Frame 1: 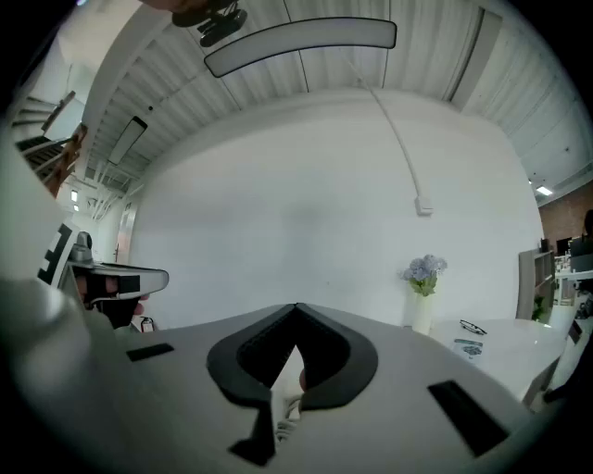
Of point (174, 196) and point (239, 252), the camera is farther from point (174, 196).
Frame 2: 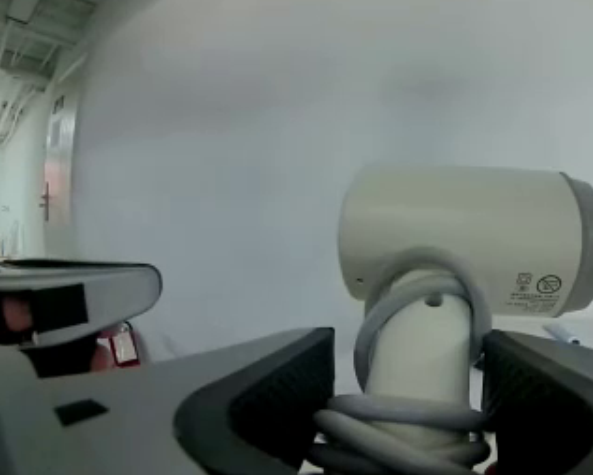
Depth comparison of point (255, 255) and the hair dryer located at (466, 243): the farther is point (255, 255).
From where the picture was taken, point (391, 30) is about 58.2 cm away.
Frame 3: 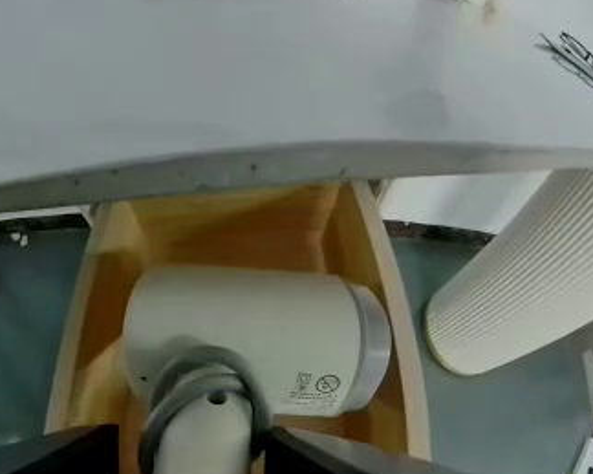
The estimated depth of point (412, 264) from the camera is 95.7 cm.
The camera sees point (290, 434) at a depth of 7.8 cm.
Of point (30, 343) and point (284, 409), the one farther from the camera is point (30, 343).
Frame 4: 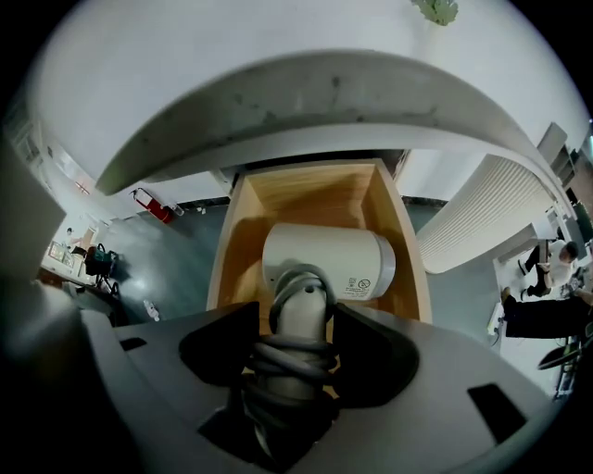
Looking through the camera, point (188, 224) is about 99.0 cm away.
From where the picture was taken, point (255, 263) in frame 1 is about 72.2 cm away.
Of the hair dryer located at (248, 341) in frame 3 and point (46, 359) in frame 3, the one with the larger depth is point (46, 359) in frame 3.
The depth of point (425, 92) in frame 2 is 55.5 cm.
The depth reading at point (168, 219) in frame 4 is 106.9 cm.
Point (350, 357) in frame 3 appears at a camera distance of 10.4 cm.
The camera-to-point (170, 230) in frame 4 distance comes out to 102.0 cm.
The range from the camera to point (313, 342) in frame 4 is 6.5 cm.
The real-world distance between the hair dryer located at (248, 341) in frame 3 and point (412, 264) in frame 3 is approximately 95.3 cm.
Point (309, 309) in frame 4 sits 8.0 cm from the camera.
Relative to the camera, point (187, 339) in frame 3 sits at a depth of 8.7 cm.
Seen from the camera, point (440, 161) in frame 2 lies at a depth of 55.8 cm.
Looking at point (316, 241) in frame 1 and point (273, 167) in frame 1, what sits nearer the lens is point (316, 241) in frame 1.
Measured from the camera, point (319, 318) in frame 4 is 7.8 cm away.
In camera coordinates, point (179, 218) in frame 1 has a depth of 95.9 cm.
